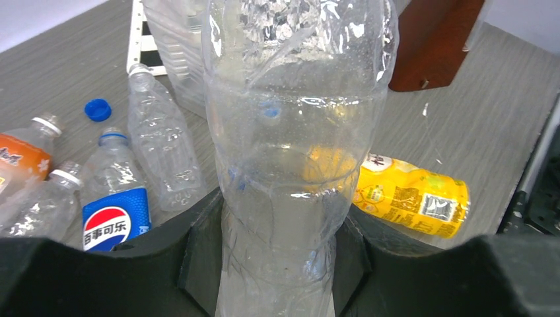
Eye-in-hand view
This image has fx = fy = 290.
[INFO] depth of the blue cap (mm): 388
[INFO] the blue cap width estimate (mm): 31
